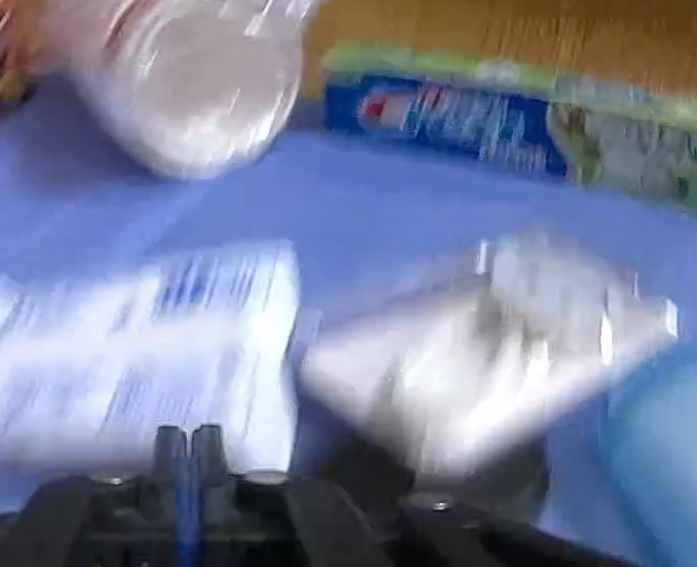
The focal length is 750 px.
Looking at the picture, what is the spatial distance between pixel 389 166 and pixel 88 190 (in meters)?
0.132

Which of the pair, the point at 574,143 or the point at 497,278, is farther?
the point at 574,143

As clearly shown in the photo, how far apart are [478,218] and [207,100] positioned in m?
0.130

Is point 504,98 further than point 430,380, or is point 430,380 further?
point 504,98

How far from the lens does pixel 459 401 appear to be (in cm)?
18.8

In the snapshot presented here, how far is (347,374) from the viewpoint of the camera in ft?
0.652

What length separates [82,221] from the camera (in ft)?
0.970

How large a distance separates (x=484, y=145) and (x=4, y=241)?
0.213m

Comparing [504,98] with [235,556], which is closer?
[235,556]

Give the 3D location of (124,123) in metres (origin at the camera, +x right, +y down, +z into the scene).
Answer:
(-0.094, -0.069, 0.307)

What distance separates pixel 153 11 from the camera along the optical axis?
0.301 meters

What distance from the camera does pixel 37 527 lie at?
7.8 centimetres

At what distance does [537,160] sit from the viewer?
0.330 metres

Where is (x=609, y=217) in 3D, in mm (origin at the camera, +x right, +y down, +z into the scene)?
(108, -26, 298)

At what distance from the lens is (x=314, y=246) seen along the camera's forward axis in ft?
0.927

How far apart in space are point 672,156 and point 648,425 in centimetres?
16.2

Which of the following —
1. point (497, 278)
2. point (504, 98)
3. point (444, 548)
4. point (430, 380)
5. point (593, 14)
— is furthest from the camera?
point (593, 14)

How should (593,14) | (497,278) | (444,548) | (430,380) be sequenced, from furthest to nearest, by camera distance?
1. (593,14)
2. (497,278)
3. (430,380)
4. (444,548)

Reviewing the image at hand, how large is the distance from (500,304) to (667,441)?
0.062 metres

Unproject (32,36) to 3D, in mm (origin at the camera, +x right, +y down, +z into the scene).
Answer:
(-182, -148, 402)

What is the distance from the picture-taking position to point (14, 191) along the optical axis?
0.314 metres

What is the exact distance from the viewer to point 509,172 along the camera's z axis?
1.079 feet

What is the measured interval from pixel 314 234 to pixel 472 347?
10.5 cm
